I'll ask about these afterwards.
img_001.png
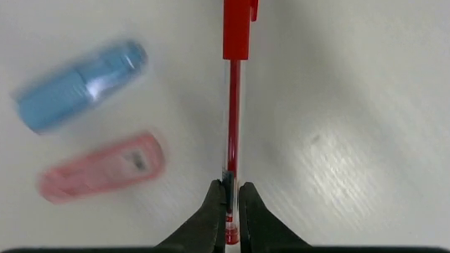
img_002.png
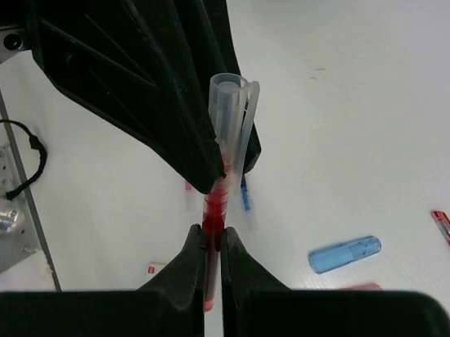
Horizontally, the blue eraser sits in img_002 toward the right.
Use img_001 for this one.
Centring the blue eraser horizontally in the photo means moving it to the right.
